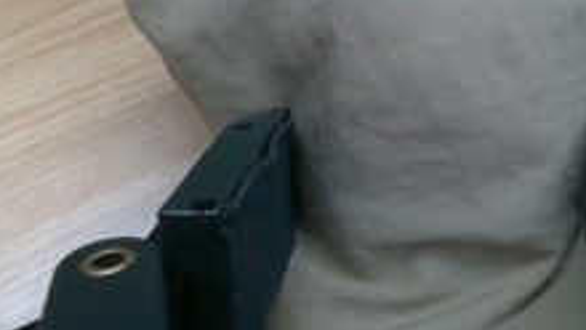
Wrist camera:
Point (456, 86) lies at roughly 3.4 in from the camera.
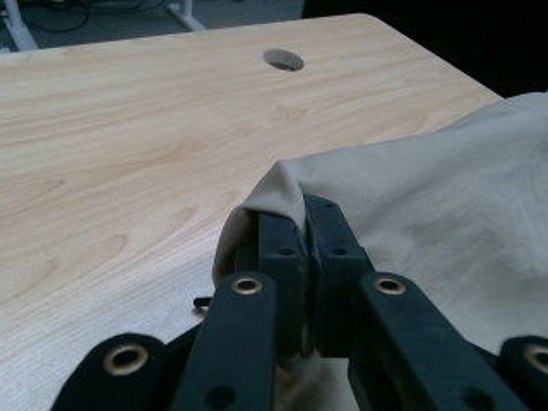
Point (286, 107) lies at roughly 14.7 in from the camera.
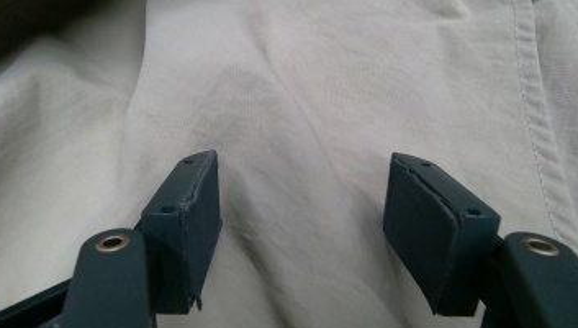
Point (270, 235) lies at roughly 5.2 in from the camera.
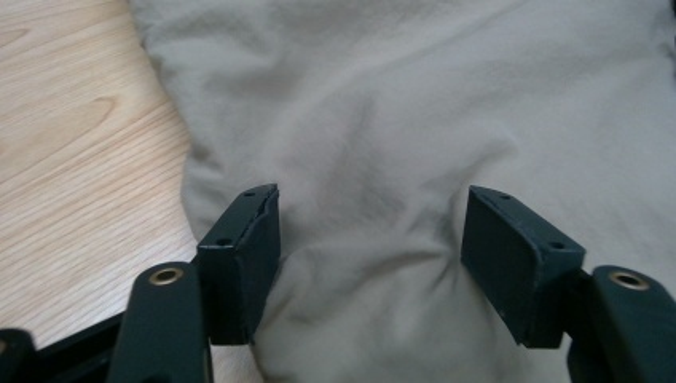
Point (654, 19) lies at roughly 6.5 in from the camera.
